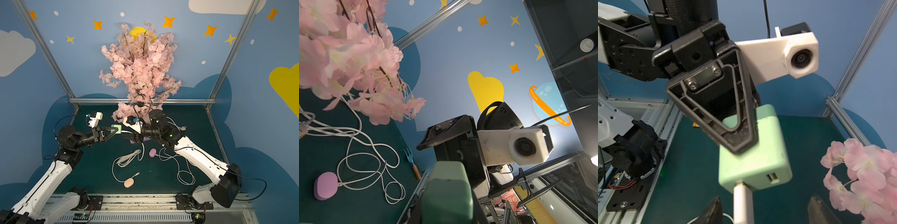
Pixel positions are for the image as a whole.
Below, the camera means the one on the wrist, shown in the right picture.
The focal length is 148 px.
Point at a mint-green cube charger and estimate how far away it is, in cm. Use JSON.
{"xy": [752, 162], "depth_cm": 8.4}
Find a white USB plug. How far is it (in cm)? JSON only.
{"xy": [743, 203], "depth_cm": 8.0}
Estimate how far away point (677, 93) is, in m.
0.122
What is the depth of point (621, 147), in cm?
32.6
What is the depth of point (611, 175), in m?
0.407
